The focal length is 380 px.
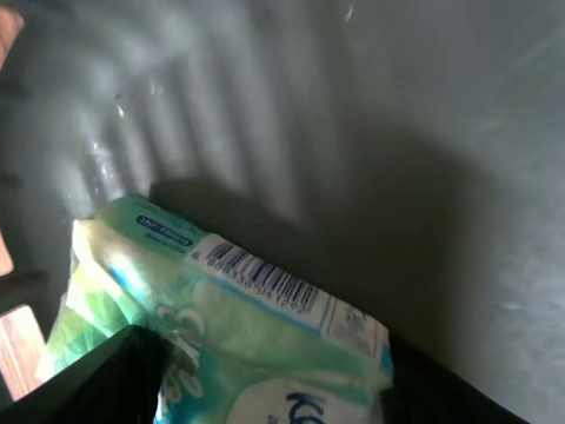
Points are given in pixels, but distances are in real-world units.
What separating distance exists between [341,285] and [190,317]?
40 millimetres

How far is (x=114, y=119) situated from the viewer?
4.13 inches

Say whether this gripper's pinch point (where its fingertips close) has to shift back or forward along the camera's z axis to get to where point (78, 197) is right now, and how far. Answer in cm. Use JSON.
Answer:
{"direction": "forward", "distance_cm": 1.8}

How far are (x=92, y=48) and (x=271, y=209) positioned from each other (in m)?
0.065

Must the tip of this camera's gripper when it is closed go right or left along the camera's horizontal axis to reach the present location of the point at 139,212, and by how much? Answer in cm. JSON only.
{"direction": "left", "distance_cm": 2.9}

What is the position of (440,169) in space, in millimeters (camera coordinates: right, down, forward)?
(35, -10, 87)

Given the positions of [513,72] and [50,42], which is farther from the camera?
[50,42]

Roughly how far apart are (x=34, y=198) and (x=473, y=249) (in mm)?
120

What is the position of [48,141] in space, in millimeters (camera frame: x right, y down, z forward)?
(-68, -21, 108)

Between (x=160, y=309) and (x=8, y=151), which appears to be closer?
(x=160, y=309)

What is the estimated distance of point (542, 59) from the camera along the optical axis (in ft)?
0.254

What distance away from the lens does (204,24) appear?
0.305 feet

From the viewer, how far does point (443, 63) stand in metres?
0.082

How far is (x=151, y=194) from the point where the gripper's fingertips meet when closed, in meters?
0.052

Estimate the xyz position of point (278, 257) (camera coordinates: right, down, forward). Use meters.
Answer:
(-0.001, 0.012, 0.101)

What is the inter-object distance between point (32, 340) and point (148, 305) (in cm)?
4.9

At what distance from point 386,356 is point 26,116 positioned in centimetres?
11.2

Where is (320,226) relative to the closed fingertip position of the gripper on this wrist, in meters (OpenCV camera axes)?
(0.015, -0.030, 0.002)

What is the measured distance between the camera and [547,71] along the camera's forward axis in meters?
0.078

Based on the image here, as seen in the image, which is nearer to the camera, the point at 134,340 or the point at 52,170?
the point at 134,340

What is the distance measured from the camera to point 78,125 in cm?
10.7

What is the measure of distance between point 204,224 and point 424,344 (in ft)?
0.212

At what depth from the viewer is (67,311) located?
0.092 m

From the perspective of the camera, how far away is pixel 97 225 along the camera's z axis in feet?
0.277

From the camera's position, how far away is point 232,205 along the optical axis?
0.102m
